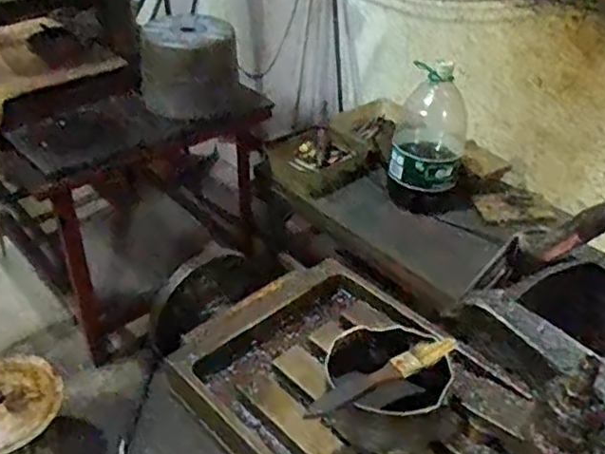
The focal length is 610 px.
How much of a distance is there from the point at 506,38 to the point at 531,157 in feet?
1.164

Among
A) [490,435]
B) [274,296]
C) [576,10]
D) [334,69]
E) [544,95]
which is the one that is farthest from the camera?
[334,69]

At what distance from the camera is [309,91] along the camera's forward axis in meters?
2.283

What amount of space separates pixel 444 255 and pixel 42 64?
1.183 metres

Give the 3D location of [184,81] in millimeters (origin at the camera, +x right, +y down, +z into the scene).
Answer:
(-292, -362, 1507)

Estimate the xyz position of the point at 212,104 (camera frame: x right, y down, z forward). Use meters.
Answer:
(-0.236, -0.320, 1.595)

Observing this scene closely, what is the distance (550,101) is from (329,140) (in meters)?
0.620

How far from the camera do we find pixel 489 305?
0.673m

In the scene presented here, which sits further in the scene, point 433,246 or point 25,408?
point 433,246

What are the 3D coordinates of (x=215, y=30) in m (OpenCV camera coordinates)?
(-0.213, -0.477, 1.478)

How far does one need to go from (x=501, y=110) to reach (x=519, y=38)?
0.720 ft

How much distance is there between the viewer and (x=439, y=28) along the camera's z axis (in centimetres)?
186.8

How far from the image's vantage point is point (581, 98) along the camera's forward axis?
163.5 centimetres

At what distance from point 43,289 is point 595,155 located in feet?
5.424

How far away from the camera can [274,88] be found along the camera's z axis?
2.248m

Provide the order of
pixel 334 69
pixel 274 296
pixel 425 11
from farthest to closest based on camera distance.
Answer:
pixel 334 69, pixel 425 11, pixel 274 296

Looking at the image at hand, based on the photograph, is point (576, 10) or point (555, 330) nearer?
point (555, 330)

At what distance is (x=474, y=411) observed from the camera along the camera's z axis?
1.748 ft

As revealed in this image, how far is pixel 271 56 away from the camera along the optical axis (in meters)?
2.168

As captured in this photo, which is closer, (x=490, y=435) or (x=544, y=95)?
(x=490, y=435)

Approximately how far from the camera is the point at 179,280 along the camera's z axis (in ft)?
6.194

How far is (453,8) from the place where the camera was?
180.0cm

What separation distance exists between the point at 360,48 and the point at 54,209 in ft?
3.871
